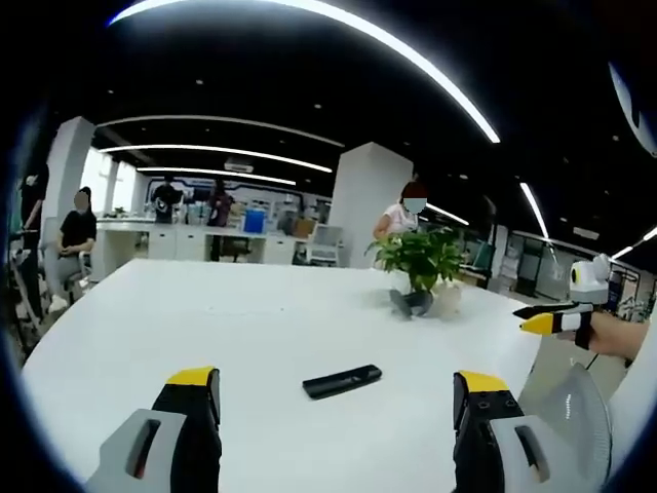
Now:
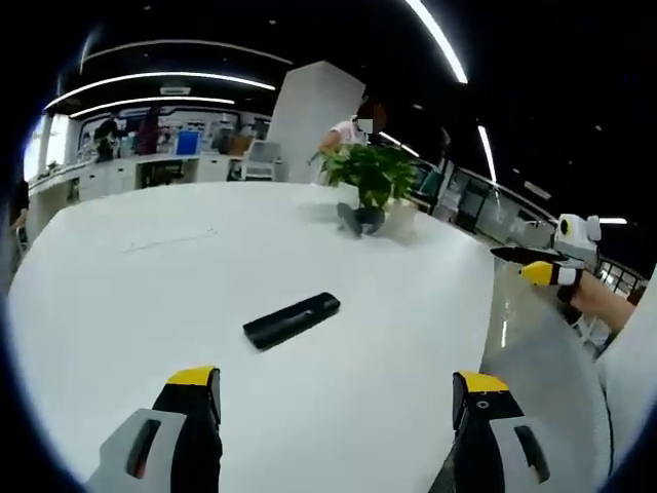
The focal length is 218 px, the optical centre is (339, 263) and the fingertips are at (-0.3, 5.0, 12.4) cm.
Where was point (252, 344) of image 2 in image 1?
[307, 395]
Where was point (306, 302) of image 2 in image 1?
[354, 370]
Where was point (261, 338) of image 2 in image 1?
[315, 391]
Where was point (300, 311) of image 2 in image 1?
[349, 376]
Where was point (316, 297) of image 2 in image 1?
[363, 367]
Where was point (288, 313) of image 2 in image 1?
[339, 377]
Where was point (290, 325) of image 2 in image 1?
[340, 385]
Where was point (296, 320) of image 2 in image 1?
[345, 382]
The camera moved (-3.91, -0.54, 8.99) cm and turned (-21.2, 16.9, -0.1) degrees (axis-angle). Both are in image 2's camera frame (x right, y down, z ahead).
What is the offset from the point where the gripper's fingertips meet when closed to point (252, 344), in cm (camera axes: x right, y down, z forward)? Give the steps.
Match in image 1: (307, 395)
Lens distortion: too large to triangulate
Depth ≈ 23.5 cm
Right of the camera ≈ -10.6 cm
Down from the camera ≈ 9.8 cm
Offset = (right, down, depth) − fingertips = (-10.6, 9.8, 23.5) − (-0.3, 5.0, 12.4) = (-10.3, 4.8, 11.1) cm
Between the fingers? no
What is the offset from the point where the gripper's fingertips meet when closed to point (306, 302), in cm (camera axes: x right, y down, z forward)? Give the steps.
Match in image 1: (354, 370)
Lens distortion: too large to triangulate
Depth ≈ 31.1 cm
Right of the camera ≈ -4.8 cm
Down from the camera ≈ 5.7 cm
Offset = (right, down, depth) − fingertips = (-4.8, 5.7, 31.1) − (-0.3, 5.0, 12.4) = (-4.5, 0.7, 18.7) cm
Between the fingers? no
